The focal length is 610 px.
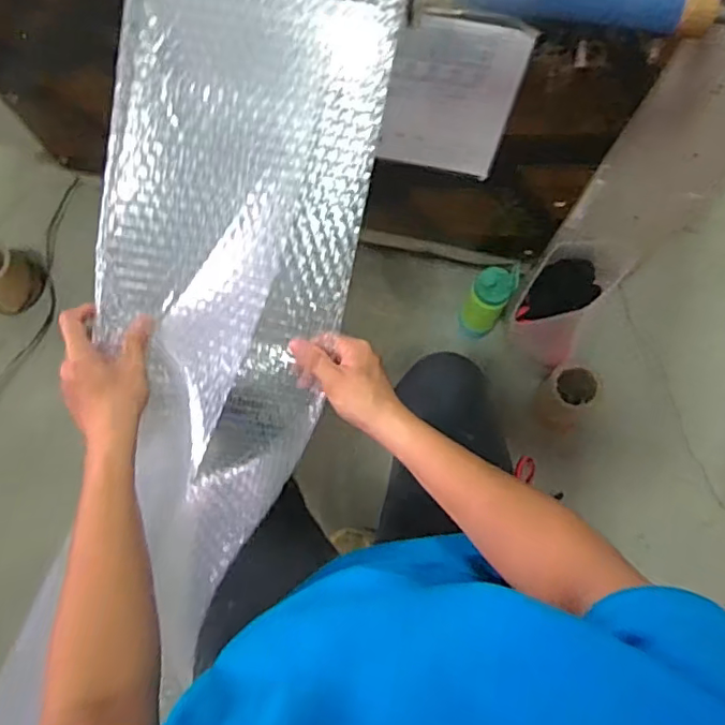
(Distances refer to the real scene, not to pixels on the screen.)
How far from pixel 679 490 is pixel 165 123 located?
3.690ft

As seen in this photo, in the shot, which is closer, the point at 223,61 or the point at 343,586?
the point at 343,586

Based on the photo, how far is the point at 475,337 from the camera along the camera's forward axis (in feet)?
4.255

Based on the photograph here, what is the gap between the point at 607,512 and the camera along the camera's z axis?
1.179 m

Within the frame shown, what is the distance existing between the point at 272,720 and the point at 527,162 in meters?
0.804

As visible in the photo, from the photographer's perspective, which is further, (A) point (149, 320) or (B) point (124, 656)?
(A) point (149, 320)

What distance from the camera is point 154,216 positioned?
0.536m

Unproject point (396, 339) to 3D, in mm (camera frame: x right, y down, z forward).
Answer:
(73, -50, 1321)

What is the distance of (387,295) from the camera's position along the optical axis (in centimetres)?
129.7

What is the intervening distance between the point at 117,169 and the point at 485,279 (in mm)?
715

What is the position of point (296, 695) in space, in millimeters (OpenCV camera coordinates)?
(-37, 185, 341)

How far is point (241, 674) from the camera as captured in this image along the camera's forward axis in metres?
0.369

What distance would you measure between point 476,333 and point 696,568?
61.4 cm

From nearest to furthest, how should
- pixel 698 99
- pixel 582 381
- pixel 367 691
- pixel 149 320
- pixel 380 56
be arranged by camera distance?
pixel 367 691 → pixel 380 56 → pixel 149 320 → pixel 698 99 → pixel 582 381

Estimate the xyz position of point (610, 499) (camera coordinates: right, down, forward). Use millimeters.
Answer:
(477, 263, 1181)

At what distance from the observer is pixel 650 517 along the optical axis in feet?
3.871

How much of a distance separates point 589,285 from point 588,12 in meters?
0.669

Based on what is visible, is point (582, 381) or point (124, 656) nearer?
point (124, 656)

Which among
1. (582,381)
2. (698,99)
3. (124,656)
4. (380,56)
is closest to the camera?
(124,656)

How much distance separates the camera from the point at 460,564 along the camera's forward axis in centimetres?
50.0

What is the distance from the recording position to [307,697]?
33.7 cm

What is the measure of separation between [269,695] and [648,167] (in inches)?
31.70

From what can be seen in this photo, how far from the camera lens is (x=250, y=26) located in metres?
0.503
